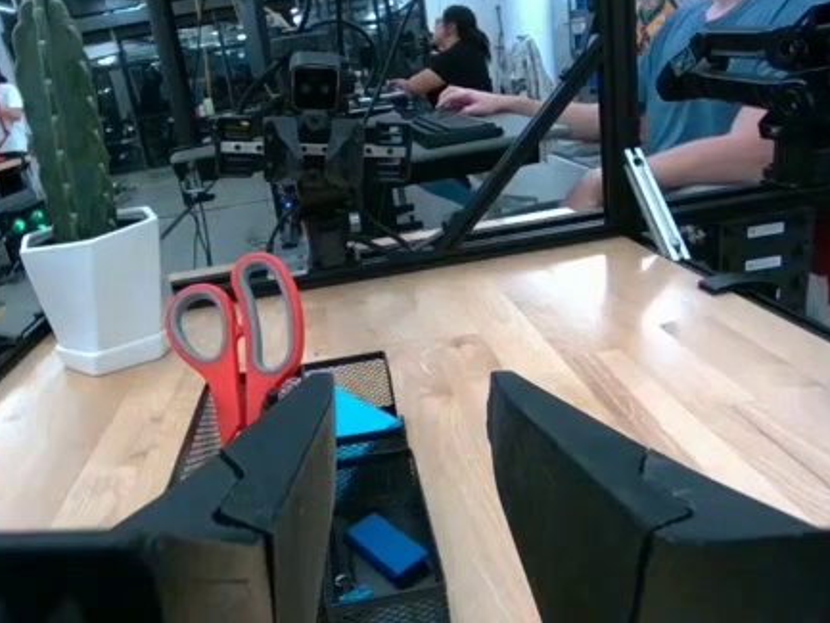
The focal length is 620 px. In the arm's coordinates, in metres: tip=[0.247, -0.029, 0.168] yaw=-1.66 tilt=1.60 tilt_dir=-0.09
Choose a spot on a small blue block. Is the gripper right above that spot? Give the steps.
Small blue block: pixel (388, 547)
Spot straight below the gripper: below the picture
Error right in the picture ~ -0.018 m
Error up in the picture ~ 0.166 m
Picture right, in the arm's axes = (cos(yaw), sin(yaw)) = (cos(-1.66), sin(-1.66)) = (-0.089, -0.996)
Picture up, in the arm's axes = (-sin(yaw), cos(yaw)) = (0.996, -0.089)
Move = error right * picture right + error up * picture up = -0.018 * (-0.089, -0.996) + 0.166 * (0.996, -0.089) = (0.167, 0.003) m
Goal = tip + move = (0.247, -0.029) + (0.167, 0.003) = (0.414, -0.026) m
Length of the move = sqrt(0.167**2 + 0.003**2) = 0.167 m
Lined up (within 0.02 m)? 0.167 >= 0.02, so no
